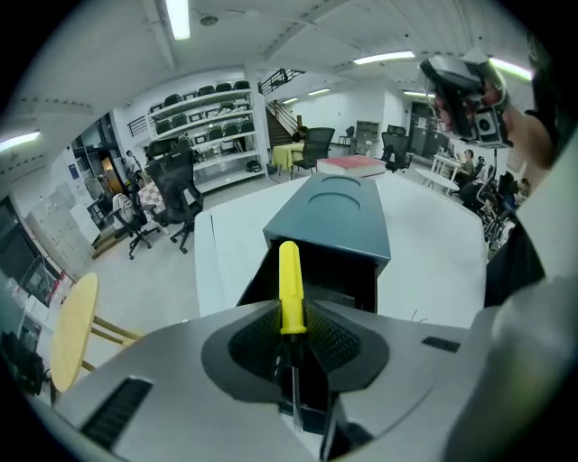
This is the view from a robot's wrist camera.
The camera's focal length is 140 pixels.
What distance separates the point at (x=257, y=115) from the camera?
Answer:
About 2.39 m.
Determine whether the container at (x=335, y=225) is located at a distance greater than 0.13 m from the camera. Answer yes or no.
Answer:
Yes.
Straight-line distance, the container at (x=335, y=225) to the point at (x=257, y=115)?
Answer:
About 3.48 m.
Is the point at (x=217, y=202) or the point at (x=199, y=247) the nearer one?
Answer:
The point at (x=199, y=247).
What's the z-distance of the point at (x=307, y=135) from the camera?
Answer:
About 1.62 m.
